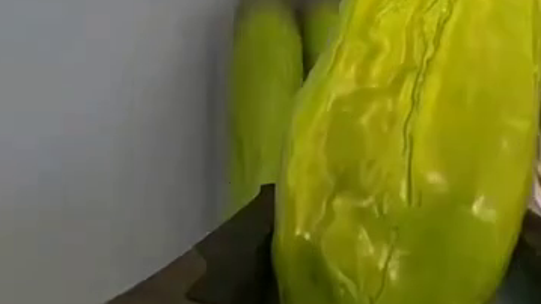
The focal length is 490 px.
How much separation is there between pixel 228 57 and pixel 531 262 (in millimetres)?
205

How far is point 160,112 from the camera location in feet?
0.807

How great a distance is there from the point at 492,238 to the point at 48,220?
8.44 inches

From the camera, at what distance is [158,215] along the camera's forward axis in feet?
0.822

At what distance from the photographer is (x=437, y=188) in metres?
0.065

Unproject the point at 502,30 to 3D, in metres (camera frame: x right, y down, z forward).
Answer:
(0.035, -0.018, 0.068)

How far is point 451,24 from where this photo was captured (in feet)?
0.225

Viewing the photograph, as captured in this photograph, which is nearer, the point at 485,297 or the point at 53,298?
the point at 485,297

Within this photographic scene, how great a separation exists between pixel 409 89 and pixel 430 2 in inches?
0.58

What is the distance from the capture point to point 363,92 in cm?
6.9

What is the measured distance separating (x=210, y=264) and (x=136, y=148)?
7.15 inches

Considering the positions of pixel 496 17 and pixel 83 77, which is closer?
pixel 496 17

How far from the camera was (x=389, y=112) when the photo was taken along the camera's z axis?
0.067 m

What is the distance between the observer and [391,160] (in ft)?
0.216

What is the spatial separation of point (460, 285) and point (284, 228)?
0.085ft

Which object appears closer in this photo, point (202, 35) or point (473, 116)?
point (473, 116)

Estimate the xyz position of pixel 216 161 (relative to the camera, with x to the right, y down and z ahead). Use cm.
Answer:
(-2.7, 0.5, 25.7)

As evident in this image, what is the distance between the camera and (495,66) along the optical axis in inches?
2.64

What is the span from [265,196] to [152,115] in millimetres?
158

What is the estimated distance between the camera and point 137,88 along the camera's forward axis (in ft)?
0.793

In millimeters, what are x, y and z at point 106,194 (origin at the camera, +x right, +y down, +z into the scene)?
(-76, 20, 242)
